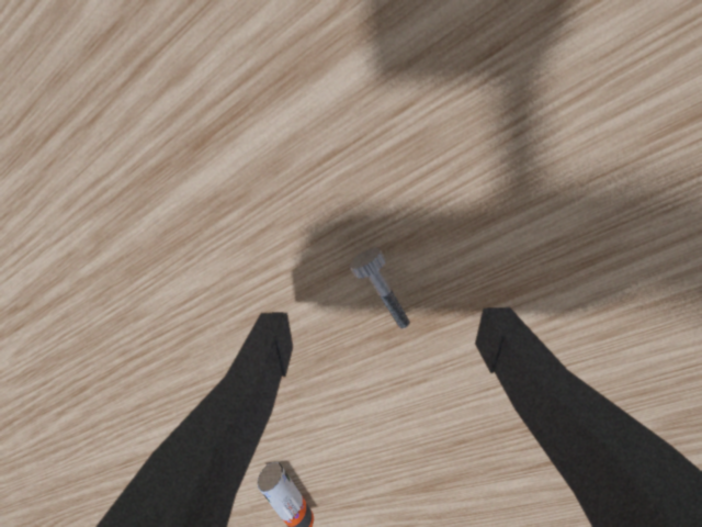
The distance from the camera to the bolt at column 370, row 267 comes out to 107 mm.
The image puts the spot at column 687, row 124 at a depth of 91 mm.
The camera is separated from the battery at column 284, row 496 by 189 mm.
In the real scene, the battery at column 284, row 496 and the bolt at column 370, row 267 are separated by 184 mm, point to point.
